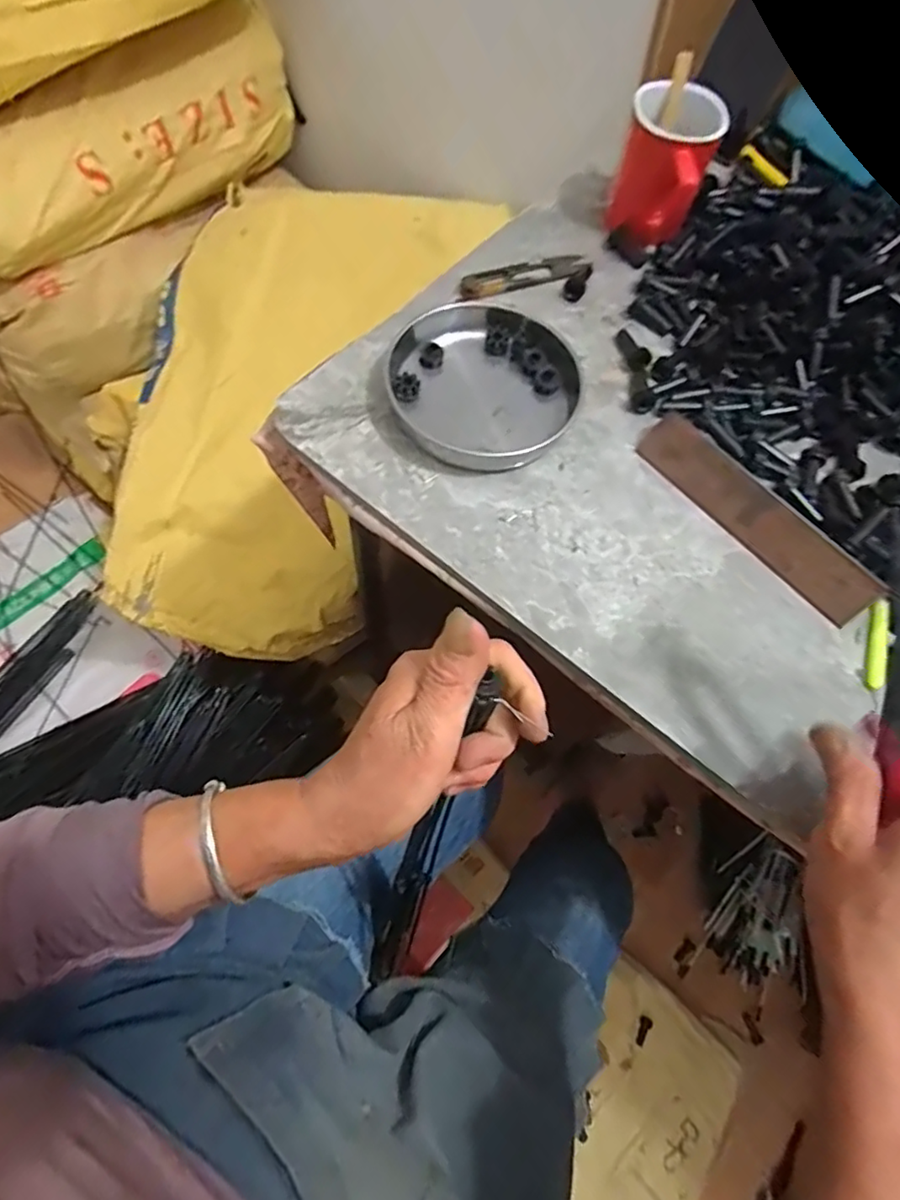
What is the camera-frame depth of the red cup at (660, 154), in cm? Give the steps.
Edge pixels: (707, 87), (642, 245)
True size across the line of sight ≈ 14.2 cm
Apparent size = √((707 - 642)² + (245 - 87)²) = 171 px
Focal length ≈ 600 px
Depth = focal length · true size / apparent size = 600 · 14.2 / 171 = 49.8 cm
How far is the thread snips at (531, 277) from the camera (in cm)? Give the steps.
Edge pixels: (462, 278), (589, 278)
True size across the line of sight ≈ 10.7 cm
Apparent size = 589 - 462 = 127 px
Depth = focal length · true size / apparent size = 600 · 10.7 / 127 = 50.6 cm
